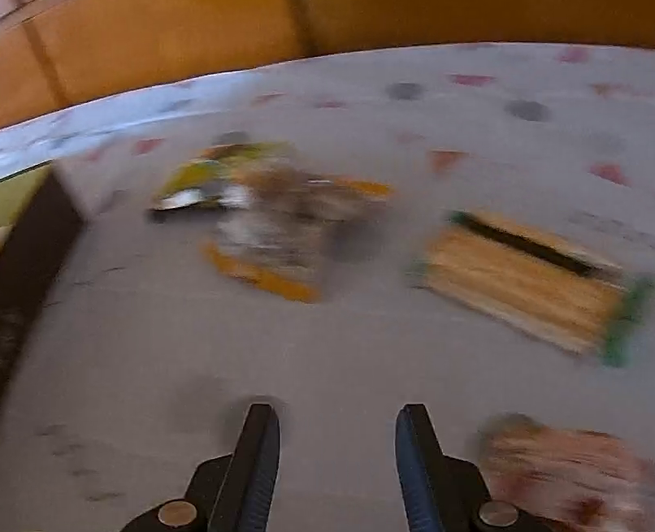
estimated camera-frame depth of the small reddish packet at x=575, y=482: 0.122 m.
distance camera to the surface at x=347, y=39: 0.478 m.
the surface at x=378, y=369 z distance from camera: 0.203 m.
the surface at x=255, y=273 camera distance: 0.245 m.
